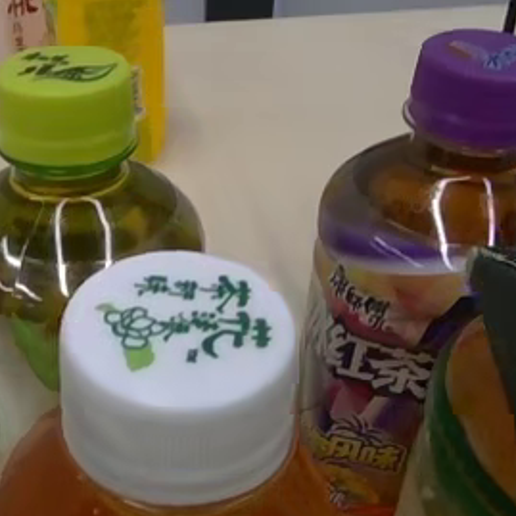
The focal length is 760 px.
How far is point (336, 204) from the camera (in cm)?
18.4
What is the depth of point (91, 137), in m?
0.15
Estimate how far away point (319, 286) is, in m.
0.20
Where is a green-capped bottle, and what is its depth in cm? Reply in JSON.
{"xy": [71, 208], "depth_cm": 16.0}
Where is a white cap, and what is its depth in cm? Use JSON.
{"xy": [177, 338], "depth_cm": 8.9}
